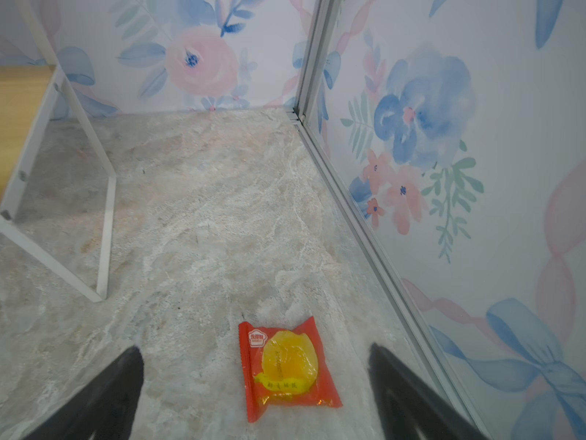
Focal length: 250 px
point-to-point distance the surface at (28, 363)–the surface at (245, 197) - 319 mm.
viewer distance to the surface at (537, 332) - 283 mm.
farther target (the surface at (486, 390), the surface at (28, 363)) - The surface at (486, 390).
camera depth of the surface at (72, 257) - 285 mm.
